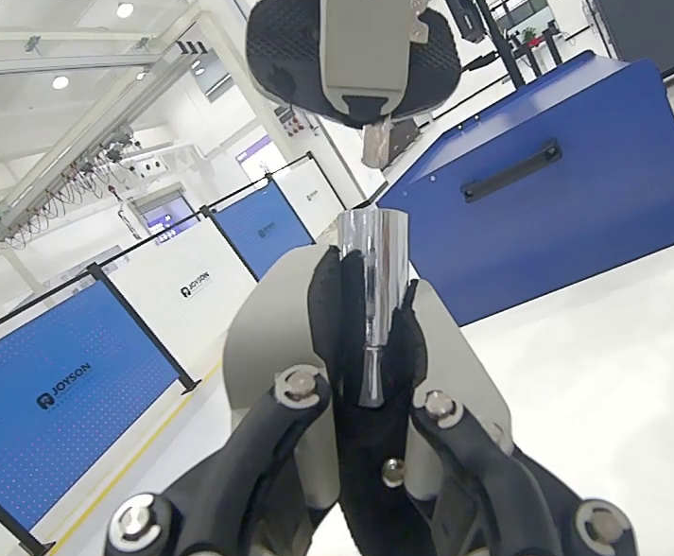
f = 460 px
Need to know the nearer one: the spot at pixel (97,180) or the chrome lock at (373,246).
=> the chrome lock at (373,246)
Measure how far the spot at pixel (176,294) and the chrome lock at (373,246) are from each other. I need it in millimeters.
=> 4081 mm
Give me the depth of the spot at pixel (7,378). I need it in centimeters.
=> 276.0 cm
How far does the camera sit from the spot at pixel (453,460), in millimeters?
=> 77 mm
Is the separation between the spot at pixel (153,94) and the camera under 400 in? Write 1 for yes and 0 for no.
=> 1
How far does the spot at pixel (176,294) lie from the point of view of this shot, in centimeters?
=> 396.0 cm
